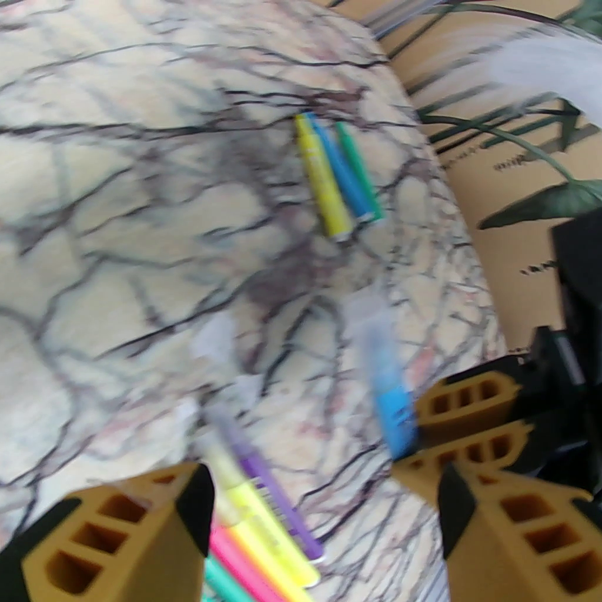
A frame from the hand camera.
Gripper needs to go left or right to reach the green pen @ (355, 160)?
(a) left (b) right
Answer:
b
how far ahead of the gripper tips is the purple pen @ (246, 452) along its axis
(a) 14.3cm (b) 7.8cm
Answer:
b
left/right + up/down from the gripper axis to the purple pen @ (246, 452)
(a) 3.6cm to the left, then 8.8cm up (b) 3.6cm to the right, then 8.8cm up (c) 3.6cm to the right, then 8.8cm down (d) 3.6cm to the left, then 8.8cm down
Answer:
d
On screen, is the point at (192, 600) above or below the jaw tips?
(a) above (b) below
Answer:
b
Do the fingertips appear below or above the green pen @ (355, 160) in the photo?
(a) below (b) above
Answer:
a
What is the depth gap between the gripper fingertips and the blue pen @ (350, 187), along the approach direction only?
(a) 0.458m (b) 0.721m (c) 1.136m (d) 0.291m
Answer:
d
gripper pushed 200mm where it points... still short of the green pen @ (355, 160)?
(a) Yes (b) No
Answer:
a
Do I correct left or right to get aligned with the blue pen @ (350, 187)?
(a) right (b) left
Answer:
a
